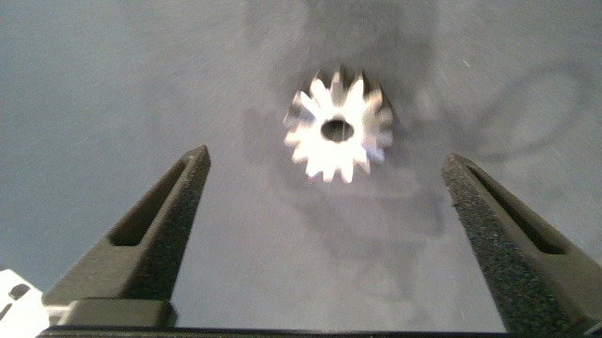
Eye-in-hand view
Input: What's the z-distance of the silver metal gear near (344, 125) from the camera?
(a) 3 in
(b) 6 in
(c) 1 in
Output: (b) 6 in
